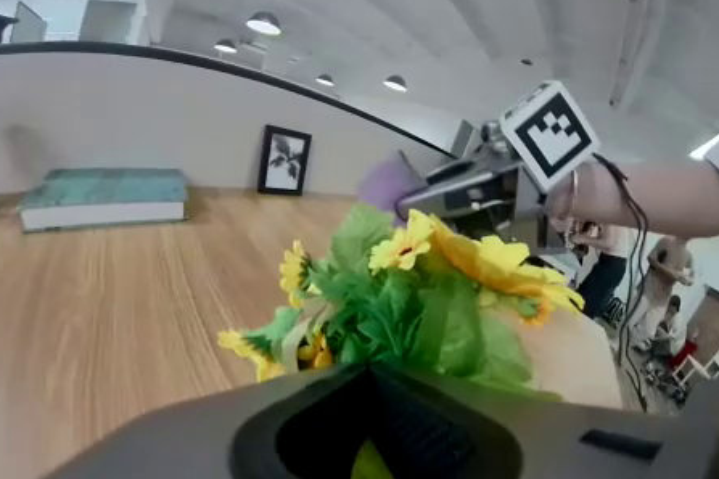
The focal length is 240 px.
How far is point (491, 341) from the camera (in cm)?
9.9
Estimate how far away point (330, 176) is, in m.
0.672
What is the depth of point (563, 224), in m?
0.189
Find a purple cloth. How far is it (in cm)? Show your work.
Location: (390, 180)
Edges: (372, 169), (401, 197)
Apparent span = sqrt((401 - 372)**2 + (197 - 169)**2) = 40 px
Physical span ~ 4.2 cm
Depth = focal length * physical span / apparent span = 240 * 4.2 / 40 = 25.2 cm
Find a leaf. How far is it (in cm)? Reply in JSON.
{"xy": [365, 225], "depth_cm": 13.5}
